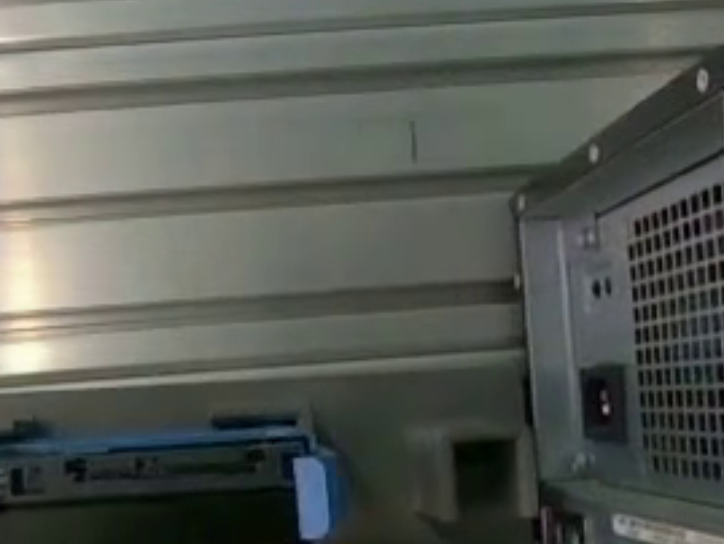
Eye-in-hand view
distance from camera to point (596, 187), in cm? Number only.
33.0

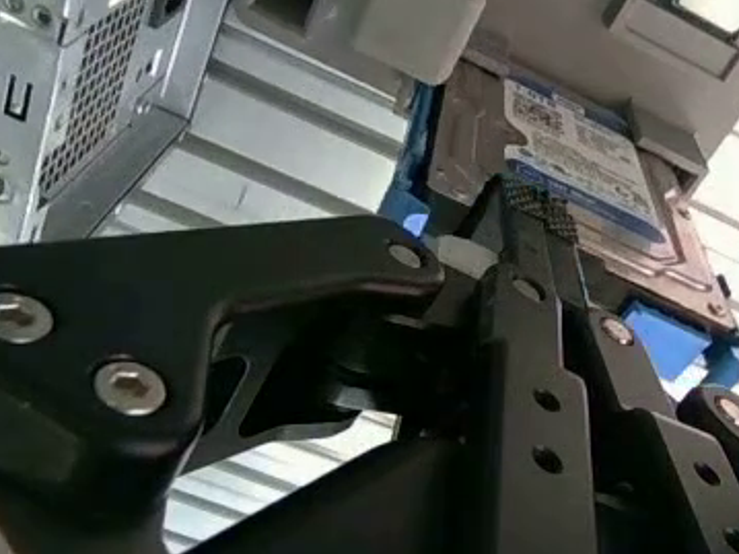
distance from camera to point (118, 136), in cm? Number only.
34.0

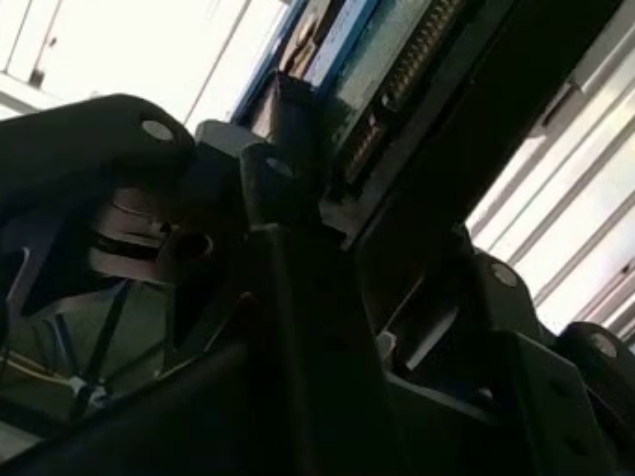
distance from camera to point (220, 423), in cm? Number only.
7.6

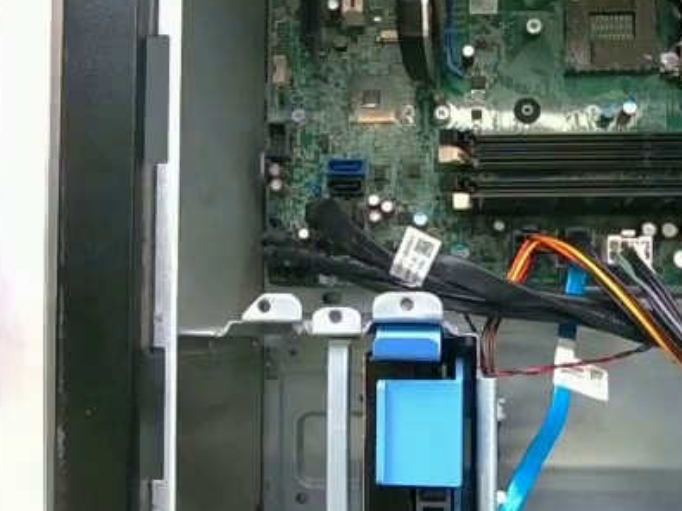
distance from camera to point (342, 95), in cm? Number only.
32.4

